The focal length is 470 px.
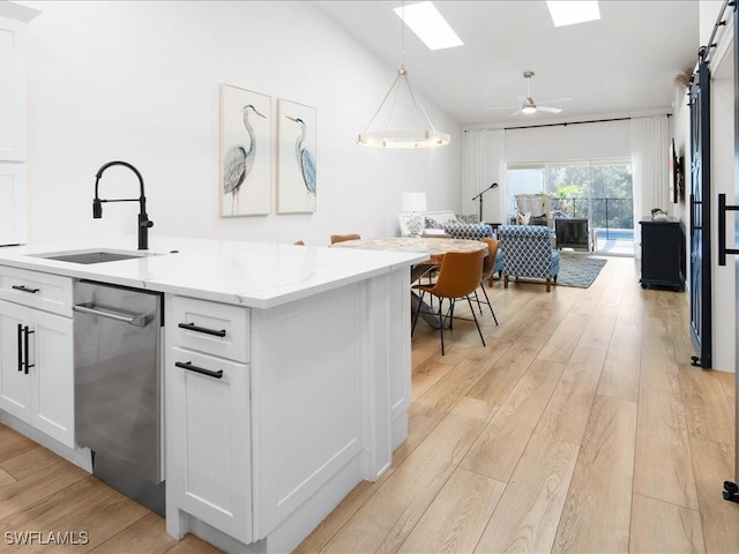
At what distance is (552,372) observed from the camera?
10.2 feet

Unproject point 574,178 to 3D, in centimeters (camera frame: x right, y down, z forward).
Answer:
(430, -207, 983)

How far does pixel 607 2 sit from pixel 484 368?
4625 millimetres

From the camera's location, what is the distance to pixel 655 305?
5074 mm

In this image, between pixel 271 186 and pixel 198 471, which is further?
pixel 271 186

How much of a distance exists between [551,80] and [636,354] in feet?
18.2

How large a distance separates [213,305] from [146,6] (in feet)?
10.6

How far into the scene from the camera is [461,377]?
3023 millimetres

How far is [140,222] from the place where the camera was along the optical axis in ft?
7.72

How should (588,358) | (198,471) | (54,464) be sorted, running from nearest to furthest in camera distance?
(198,471) → (54,464) → (588,358)

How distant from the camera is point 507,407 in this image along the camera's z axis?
8.40 ft

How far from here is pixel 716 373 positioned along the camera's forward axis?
302cm

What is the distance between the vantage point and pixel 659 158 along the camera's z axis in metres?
8.66

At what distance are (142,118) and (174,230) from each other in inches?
34.7

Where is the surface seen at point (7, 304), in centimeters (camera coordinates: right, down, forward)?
(-157, 12, 203)

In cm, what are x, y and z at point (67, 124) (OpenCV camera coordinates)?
(-196, -99, 304)

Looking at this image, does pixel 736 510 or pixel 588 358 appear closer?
pixel 736 510

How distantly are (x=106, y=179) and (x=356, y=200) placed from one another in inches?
135

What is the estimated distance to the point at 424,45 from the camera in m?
6.57

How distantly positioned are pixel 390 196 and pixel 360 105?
4.79 ft

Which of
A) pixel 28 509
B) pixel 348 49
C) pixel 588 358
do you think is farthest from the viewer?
pixel 348 49

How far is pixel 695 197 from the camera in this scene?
3559 millimetres

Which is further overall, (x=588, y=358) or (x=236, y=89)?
(x=236, y=89)
